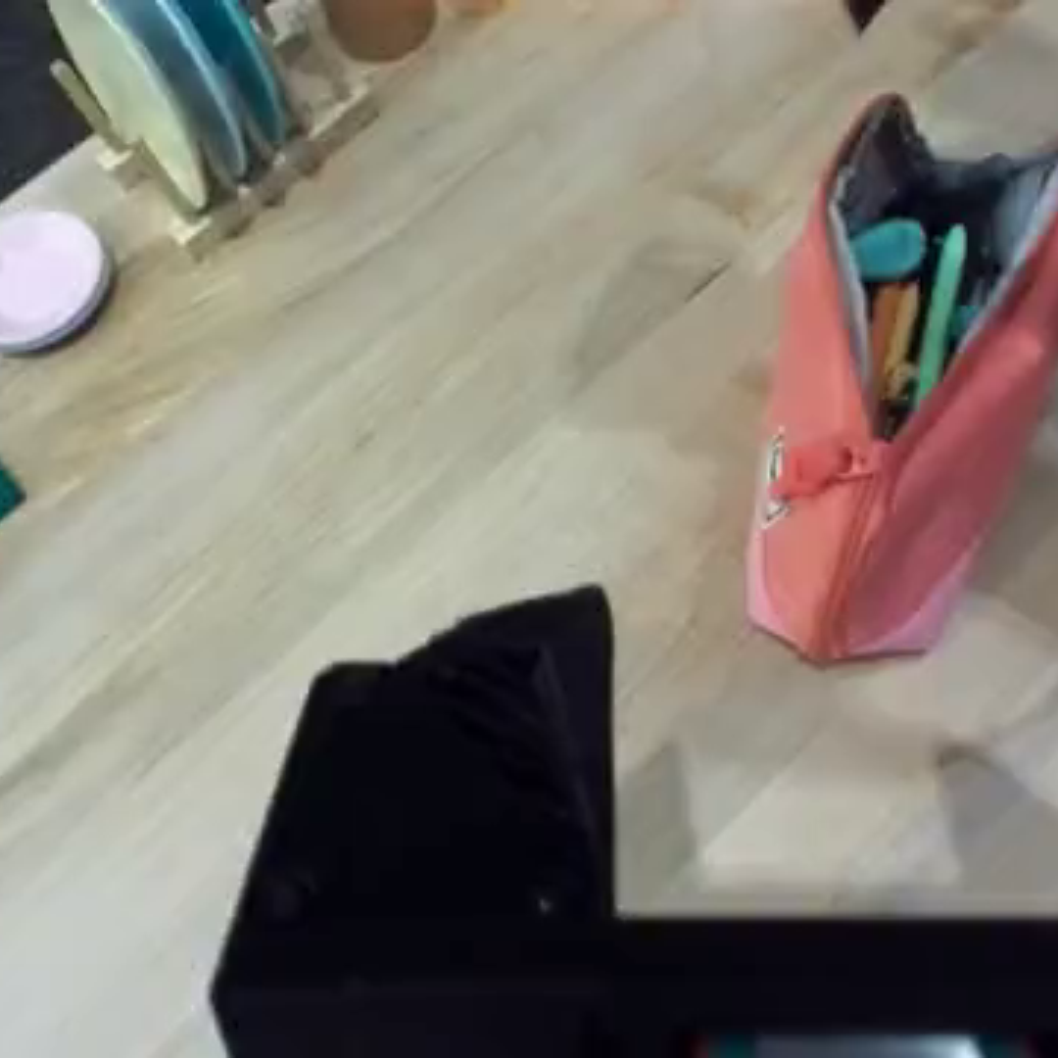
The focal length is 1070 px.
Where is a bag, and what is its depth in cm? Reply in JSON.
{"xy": [924, 415], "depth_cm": 36.7}
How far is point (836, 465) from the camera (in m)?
0.362
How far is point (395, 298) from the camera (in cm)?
52.2
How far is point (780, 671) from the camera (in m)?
0.433
